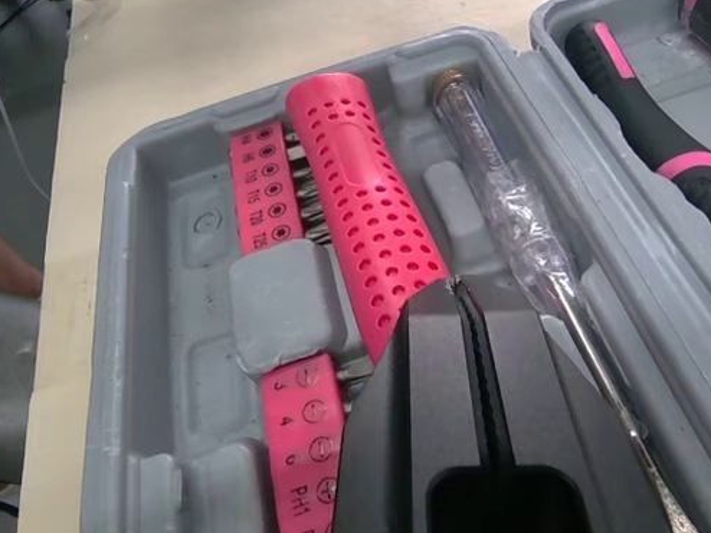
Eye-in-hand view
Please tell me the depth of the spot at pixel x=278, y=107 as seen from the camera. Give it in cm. 16.2 cm.
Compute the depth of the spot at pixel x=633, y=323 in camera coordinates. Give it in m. 0.110 m.
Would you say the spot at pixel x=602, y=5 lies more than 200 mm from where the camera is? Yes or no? No.
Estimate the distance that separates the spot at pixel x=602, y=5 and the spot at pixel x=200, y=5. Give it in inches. 7.1 in.
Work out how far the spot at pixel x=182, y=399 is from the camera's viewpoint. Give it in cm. 13.4 cm.
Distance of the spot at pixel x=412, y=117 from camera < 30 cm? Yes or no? Yes.
